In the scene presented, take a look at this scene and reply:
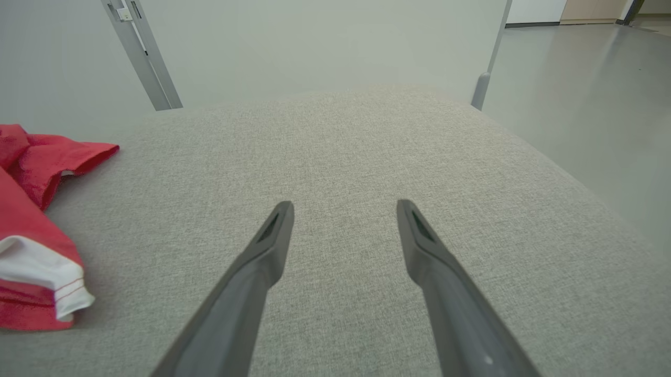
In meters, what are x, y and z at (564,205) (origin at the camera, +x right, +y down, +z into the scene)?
(0.204, 0.016, 0.225)

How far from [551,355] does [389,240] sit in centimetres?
11.2

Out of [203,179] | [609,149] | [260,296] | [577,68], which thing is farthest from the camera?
[577,68]

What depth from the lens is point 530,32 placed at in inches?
122.41

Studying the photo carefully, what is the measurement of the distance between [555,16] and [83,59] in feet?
15.003

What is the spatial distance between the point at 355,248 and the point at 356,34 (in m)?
0.685

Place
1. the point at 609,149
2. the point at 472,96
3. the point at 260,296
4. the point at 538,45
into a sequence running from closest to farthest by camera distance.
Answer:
the point at 260,296
the point at 472,96
the point at 609,149
the point at 538,45

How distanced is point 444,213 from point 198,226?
7.82 inches

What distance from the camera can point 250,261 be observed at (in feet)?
0.256

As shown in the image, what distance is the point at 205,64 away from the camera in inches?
26.15

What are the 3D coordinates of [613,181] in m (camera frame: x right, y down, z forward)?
(1.275, -0.029, 1.139)

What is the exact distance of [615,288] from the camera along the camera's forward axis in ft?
0.550

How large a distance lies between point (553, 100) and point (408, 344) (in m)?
2.348

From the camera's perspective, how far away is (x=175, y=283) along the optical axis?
17.1 cm

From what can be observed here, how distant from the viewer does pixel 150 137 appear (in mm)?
315

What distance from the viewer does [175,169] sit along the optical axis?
260mm

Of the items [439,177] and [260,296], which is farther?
[439,177]

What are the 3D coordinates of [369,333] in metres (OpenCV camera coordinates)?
(0.020, 0.085, 0.151)

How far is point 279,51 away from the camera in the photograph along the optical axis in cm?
68.2

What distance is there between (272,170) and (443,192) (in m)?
0.161

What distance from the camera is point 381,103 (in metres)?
0.377

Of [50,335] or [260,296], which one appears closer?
[260,296]

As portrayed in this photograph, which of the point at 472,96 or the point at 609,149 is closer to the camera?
the point at 472,96
